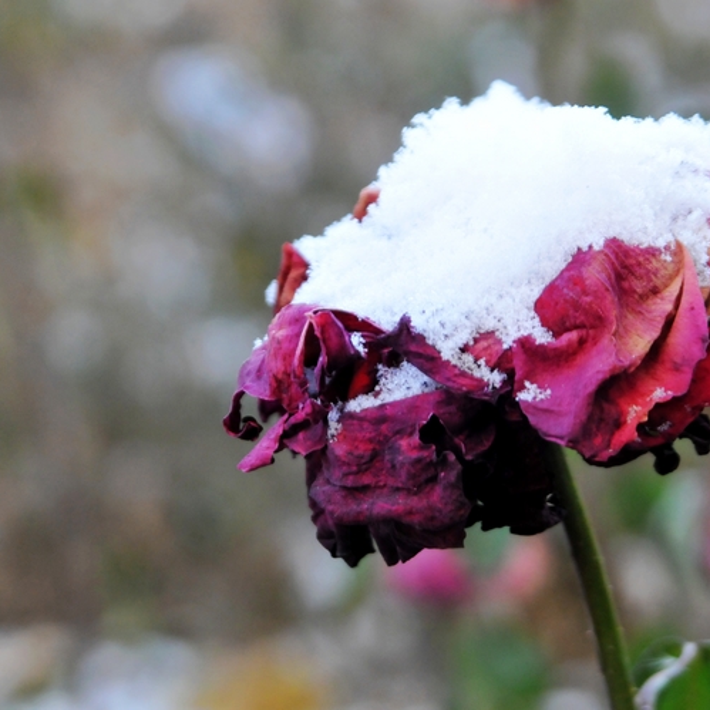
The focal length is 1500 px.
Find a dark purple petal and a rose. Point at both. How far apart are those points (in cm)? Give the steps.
Dark purple petal: at (396, 475), depth: about 18.6 cm
Rose: at (539, 394), depth: about 18.2 cm
Offset across the image: about 2.0 cm
Depth offset = 18.6 - 18.2 = 0.4 cm
Total distance = sqrt(offset across the image^2 + depth offset^2) = sqrt(2.0^2 + 0.4^2) = 2.0 cm
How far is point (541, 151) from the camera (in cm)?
20.4
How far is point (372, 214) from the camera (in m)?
0.21
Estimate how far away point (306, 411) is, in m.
0.19
